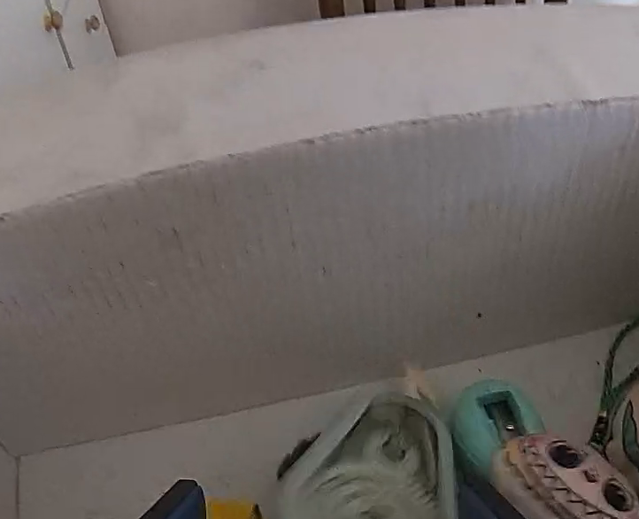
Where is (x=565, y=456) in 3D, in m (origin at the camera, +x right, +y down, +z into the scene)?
(0.068, 0.053, 0.169)

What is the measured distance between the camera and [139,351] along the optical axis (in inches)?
7.83

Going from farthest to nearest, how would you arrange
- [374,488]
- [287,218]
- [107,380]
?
[107,380]
[287,218]
[374,488]

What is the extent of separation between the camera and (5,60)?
1.683 ft

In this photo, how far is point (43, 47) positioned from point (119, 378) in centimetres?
55.3

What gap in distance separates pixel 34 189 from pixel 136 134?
6.3 centimetres

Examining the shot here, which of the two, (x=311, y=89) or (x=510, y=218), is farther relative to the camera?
(x=311, y=89)

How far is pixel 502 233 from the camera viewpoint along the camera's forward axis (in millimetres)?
193

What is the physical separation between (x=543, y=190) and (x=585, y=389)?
8.6 cm

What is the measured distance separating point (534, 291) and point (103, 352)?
14.2 cm

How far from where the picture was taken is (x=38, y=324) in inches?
7.15

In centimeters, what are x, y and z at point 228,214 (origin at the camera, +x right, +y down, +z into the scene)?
(-2.3, -1.2, 17.0)

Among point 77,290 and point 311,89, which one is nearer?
point 77,290

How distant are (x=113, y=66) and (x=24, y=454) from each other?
0.866ft

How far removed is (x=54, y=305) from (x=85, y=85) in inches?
10.08

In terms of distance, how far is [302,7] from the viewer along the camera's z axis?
1.071 meters

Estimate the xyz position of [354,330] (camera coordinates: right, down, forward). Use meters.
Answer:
(0.011, 0.023, 0.213)

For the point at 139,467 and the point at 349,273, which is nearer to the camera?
the point at 349,273

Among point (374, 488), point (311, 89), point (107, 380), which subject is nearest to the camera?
point (374, 488)

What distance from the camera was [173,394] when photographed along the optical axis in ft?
0.717

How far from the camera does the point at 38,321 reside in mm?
180

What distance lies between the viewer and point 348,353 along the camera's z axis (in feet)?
0.726

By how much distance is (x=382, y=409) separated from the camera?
0.172 meters
